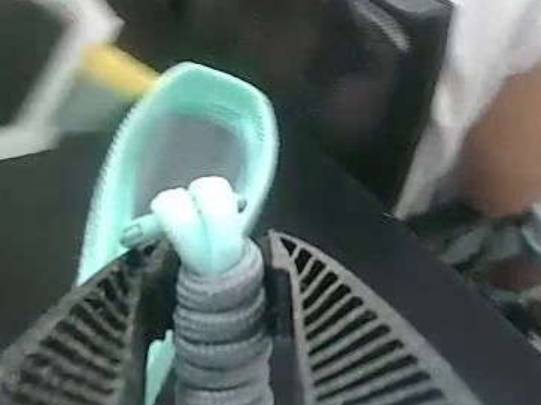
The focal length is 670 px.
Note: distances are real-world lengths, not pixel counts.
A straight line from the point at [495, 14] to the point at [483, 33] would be 0.016 m long.
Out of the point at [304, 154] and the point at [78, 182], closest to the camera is the point at [78, 182].
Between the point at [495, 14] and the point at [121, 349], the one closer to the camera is the point at [121, 349].
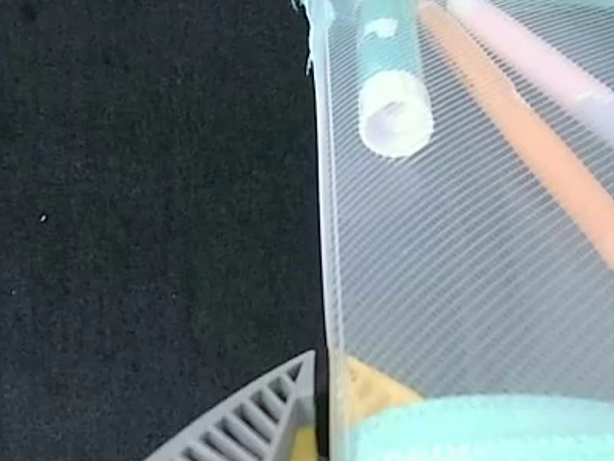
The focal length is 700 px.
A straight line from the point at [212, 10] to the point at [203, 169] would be 0.059 m long.
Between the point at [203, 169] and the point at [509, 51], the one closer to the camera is the point at [509, 51].
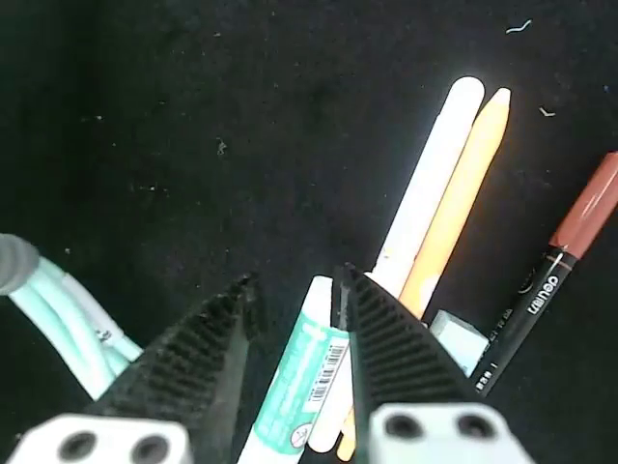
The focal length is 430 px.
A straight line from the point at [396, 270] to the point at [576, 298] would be 0.071 m long.
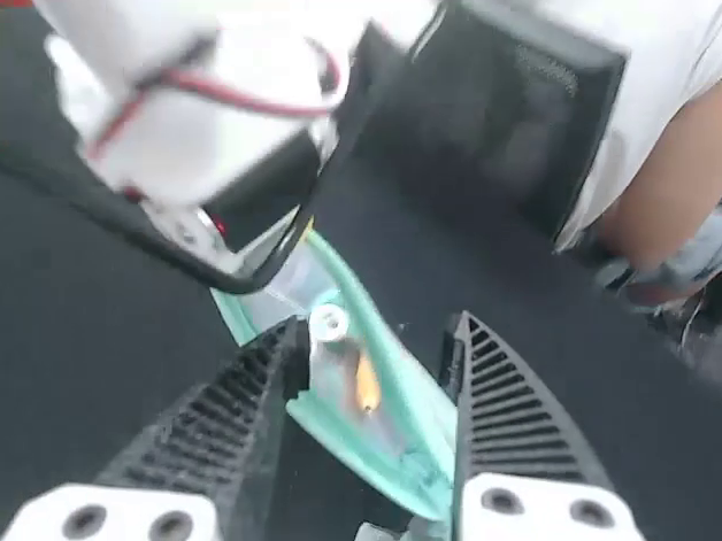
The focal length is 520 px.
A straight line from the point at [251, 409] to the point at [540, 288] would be 0.370 m long.
